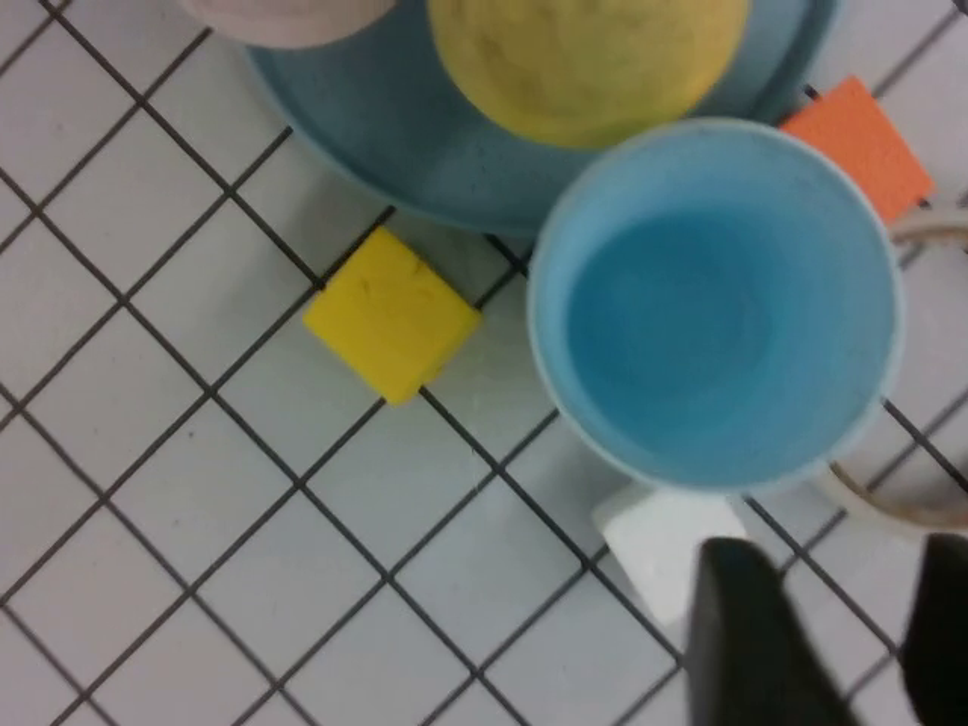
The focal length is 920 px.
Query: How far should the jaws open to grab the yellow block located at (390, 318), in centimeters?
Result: Probably around 4.1 centimeters.
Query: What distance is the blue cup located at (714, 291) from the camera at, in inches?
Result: 10.9 inches or so.
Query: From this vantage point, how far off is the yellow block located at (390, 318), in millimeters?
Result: The depth is 267 millimeters.
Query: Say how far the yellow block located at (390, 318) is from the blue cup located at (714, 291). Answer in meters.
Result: Straight line: 0.098 meters.
